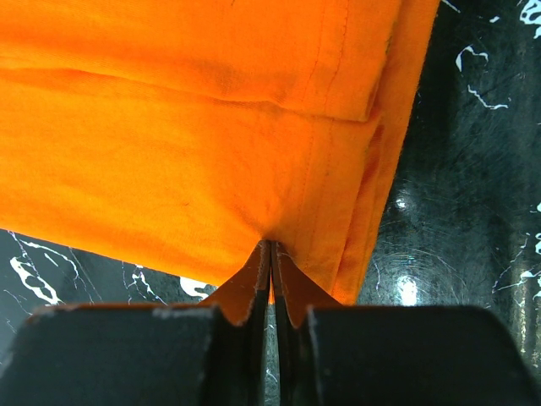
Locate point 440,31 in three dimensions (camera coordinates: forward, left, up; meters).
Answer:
(0.096, -0.049, 0.051)

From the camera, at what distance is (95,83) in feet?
0.44

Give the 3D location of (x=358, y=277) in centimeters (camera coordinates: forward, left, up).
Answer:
(14.3, -3.7, -3.0)

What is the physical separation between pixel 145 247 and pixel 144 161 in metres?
0.05

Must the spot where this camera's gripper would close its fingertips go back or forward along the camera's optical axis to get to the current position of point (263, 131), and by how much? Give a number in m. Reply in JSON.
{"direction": "back", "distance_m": 0.023}

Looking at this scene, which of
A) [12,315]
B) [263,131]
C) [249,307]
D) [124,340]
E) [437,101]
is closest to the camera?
[124,340]

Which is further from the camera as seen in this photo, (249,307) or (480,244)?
(480,244)

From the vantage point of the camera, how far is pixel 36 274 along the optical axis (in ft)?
0.72

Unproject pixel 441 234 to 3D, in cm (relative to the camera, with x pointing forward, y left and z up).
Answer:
(12.8, -6.5, -1.1)

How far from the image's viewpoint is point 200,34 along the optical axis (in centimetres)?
11.3

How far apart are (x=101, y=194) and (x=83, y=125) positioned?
3.3 cm

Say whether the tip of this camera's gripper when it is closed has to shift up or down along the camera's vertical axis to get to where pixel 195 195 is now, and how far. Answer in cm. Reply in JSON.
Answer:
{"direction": "up", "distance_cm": 2.4}

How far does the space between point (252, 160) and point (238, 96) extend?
0.03 meters

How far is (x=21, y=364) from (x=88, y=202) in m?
0.15

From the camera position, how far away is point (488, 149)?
10.9 centimetres

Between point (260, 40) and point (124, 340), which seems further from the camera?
point (260, 40)

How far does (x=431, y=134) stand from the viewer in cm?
11.1

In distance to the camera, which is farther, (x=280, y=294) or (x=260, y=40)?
(x=260, y=40)

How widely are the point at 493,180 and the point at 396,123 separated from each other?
0.128ft

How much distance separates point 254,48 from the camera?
111mm

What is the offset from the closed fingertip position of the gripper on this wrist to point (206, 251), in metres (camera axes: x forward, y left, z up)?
(0.009, 0.030, -0.002)

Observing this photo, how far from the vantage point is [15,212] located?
0.577 ft

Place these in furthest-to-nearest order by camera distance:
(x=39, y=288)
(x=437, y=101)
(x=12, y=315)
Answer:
(x=12, y=315)
(x=39, y=288)
(x=437, y=101)

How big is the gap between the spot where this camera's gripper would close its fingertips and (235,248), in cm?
1.7

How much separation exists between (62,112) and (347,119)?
122 mm

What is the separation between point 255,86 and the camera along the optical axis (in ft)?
0.39

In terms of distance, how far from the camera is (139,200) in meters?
0.15
